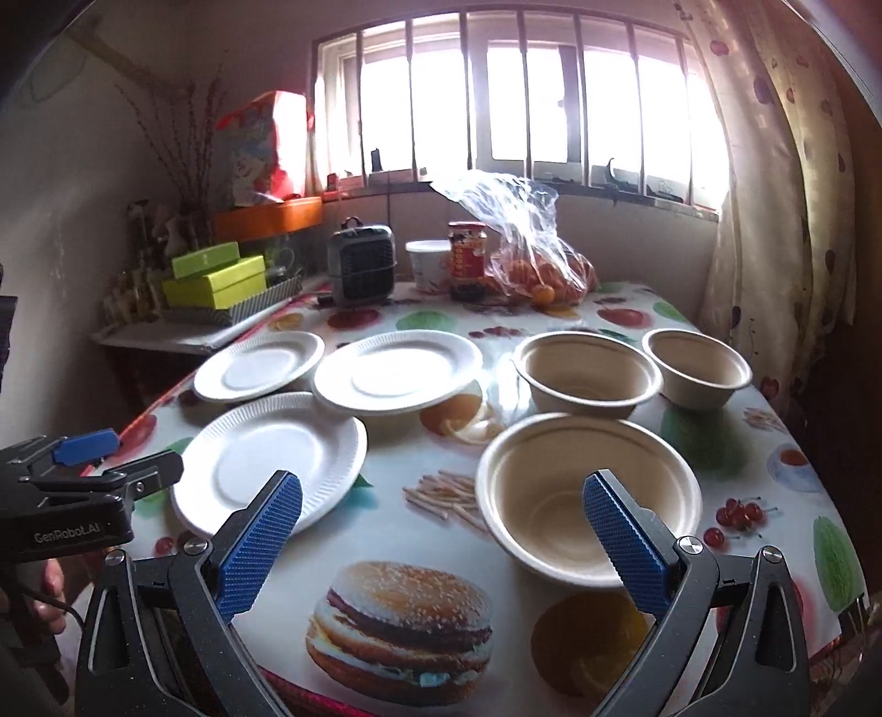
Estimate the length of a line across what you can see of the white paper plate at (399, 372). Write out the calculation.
True size ≈ 17.0 cm
Opposite edges: (313, 387), (481, 357)
Size in pixels = √((481 − 313)² + (387 − 357)²) = 171 px
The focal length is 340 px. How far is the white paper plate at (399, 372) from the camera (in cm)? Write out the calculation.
Distance = focal length × true size / size in pixels = 340 × 17.0 / 171 = 33.8 cm
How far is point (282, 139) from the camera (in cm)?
61.6
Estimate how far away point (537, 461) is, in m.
0.209
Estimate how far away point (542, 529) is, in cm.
18.8
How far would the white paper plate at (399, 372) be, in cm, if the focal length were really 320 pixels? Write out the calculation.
Distance = focal length × true size / size in pixels = 320 × 17.0 / 171 = 31.8 cm
